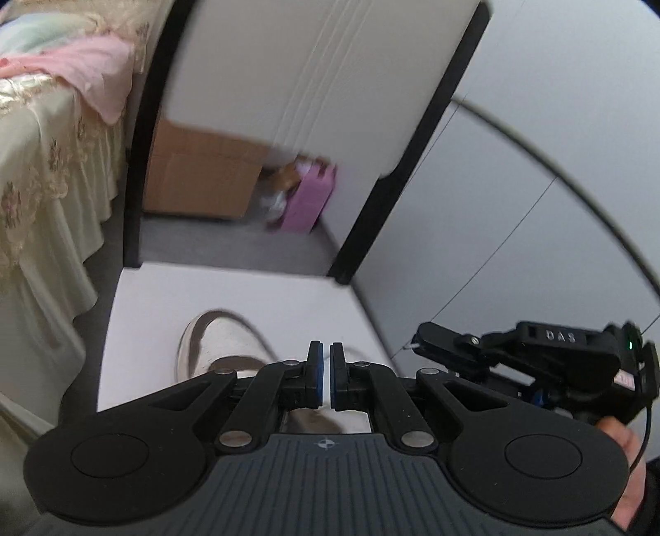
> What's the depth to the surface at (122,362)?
25.2 centimeters
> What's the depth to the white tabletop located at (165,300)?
33.0 centimeters
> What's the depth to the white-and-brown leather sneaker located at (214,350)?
24.7 centimeters
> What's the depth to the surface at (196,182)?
90.6 centimeters
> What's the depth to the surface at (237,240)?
107.6 centimeters
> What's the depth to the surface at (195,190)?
92.5 centimeters
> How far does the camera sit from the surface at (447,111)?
72.5 centimeters
